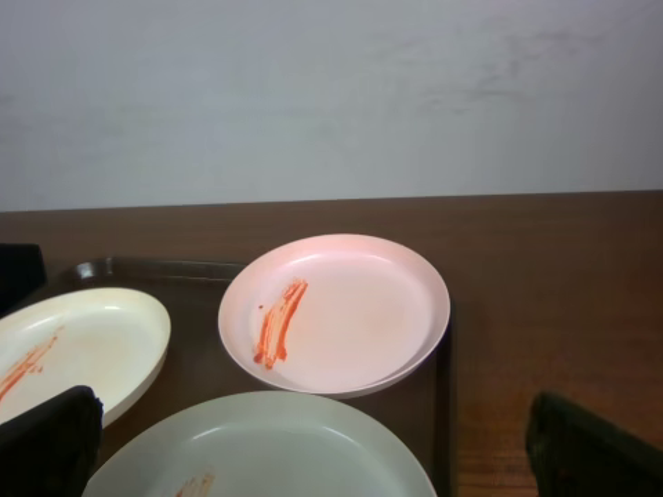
The horizontal offset in the image from the tool tip to the cream plate @ (86, 338) is 205 millimeters to the left.
The gripper's remaining advance to be level with the cream plate @ (86, 338) is 259 millimeters.
